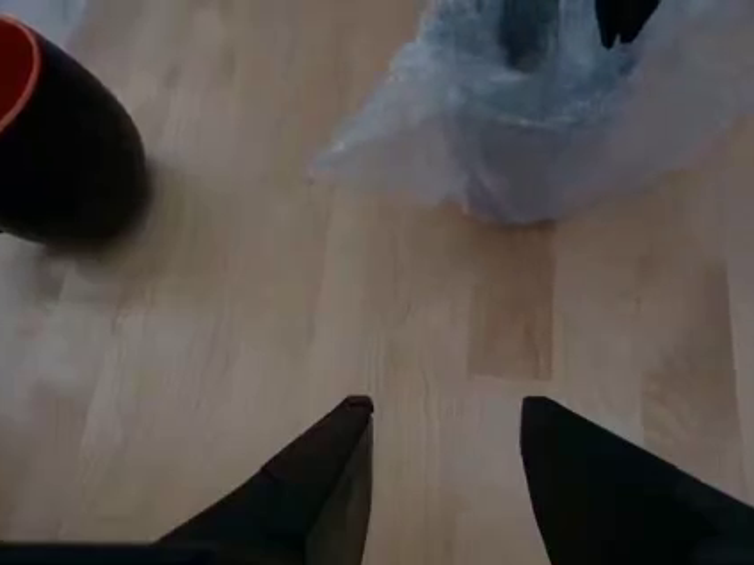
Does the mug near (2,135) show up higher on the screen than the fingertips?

yes

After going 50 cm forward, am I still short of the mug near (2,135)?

no

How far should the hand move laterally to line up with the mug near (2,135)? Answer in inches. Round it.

left by 8 in

